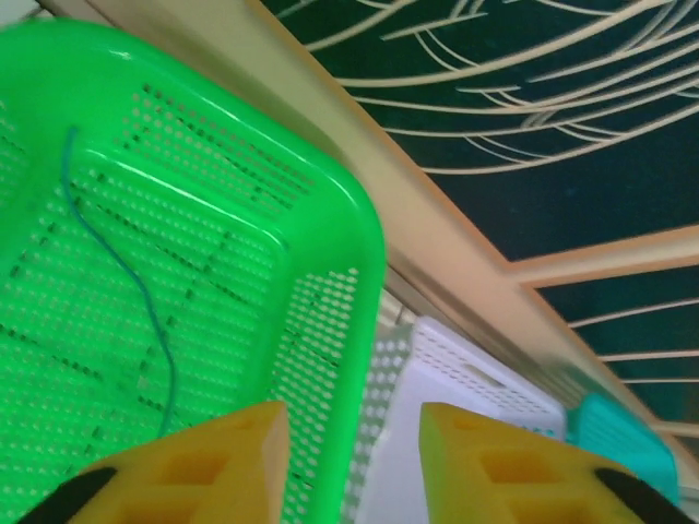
What distance separates point 630,261 from the camera?
(A) 35 centimeters (B) 75 centimeters
-> A
Please determine how far apart point 164,121 and point 691,397 are.
(A) 217 centimeters (B) 91 centimeters (C) 59 centimeters (D) 141 centimeters
-> C
What is the depth value of point 665,487?
(A) 117 centimeters (B) 57 centimeters (C) 27 centimeters (D) 240 centimeters
-> B
Tell me which of point 164,121 and point 691,397 is more distant from the lens.
(A) point 691,397 (B) point 164,121
-> A
